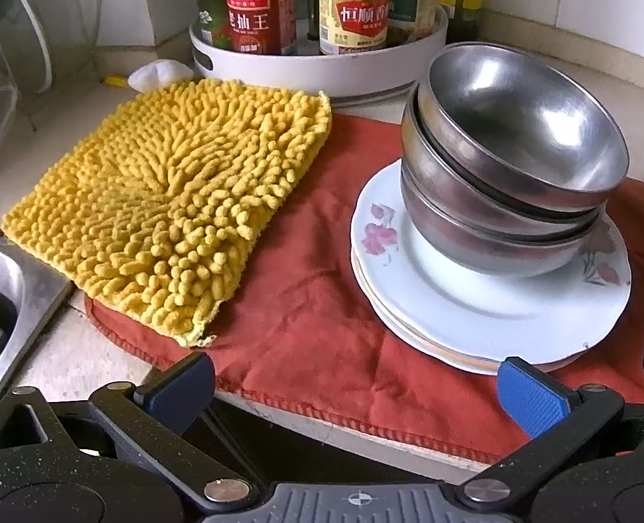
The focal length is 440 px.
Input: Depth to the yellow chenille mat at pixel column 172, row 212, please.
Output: 30.1 cm
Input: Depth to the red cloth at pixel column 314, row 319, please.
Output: 24.9 cm
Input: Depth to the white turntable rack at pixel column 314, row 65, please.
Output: 37.1 cm
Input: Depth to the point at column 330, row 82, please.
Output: 38.4 cm
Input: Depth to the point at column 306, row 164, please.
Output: 33.7 cm
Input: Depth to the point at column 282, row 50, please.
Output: 38.0 cm
